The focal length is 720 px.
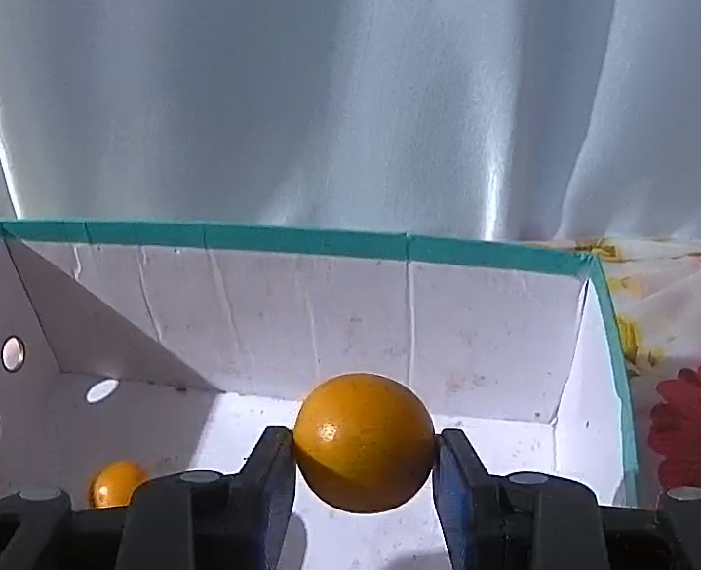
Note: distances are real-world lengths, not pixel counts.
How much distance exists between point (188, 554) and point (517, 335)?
0.842ft

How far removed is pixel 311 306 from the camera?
32.8cm

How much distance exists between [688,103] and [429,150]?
154 mm

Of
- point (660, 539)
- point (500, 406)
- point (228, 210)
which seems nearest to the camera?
point (660, 539)

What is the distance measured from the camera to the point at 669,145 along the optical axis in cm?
39.6

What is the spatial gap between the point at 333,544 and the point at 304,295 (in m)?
0.111

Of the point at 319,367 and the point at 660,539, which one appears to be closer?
the point at 660,539

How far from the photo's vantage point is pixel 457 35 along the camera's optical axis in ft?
1.188

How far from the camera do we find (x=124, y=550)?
0.076 metres

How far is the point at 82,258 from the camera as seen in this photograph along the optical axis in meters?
0.334

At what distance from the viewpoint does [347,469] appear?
0.126 meters

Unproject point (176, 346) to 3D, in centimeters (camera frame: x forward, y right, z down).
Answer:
(36.1, -8.8, 3.1)

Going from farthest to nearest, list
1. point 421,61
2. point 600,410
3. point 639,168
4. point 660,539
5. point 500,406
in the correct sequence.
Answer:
point 639,168, point 421,61, point 500,406, point 600,410, point 660,539

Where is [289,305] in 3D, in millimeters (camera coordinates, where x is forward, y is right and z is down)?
(331, -28, 10)

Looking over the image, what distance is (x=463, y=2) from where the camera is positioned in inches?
13.71

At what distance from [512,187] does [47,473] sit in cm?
30.4

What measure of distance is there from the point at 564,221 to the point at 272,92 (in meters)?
0.194

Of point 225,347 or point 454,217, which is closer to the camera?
point 225,347

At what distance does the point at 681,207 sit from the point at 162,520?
424mm

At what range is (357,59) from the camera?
37.7cm

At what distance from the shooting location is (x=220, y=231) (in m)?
0.312

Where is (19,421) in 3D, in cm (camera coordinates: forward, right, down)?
(35.8, -17.8, 7.3)

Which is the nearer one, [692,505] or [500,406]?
[692,505]
